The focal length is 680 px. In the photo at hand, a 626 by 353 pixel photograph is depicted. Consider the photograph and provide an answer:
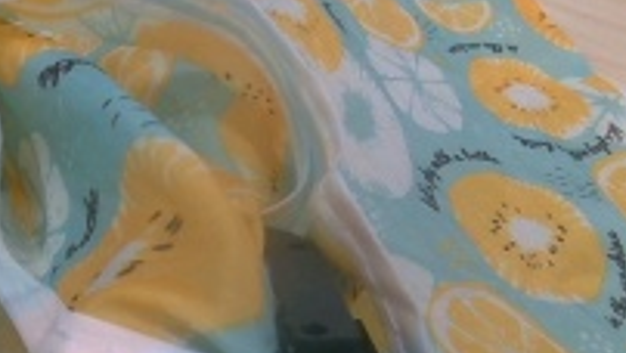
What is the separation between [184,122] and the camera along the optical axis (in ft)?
0.434

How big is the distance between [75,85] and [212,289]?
2.01 inches

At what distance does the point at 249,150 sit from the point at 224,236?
0.147 feet

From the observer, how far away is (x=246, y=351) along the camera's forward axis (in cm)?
7.9

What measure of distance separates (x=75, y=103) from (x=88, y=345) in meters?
0.052

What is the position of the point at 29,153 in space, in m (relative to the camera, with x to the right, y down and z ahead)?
(-0.050, -0.004, 0.113)

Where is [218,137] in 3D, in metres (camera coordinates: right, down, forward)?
(-0.019, -0.007, 0.131)

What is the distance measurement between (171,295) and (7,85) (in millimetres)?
65

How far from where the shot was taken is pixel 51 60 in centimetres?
11.9

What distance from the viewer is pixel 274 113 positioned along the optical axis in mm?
134

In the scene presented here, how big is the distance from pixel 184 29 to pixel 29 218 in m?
0.055

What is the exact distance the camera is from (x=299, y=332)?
0.082 meters

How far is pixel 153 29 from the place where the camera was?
0.455 feet

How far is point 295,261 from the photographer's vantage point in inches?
3.89

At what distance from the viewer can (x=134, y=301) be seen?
7.9 centimetres

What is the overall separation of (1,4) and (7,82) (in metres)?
0.026

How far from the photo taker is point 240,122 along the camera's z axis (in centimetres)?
13.5

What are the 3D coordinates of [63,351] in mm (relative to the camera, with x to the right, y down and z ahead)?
(-28, 20, 71)
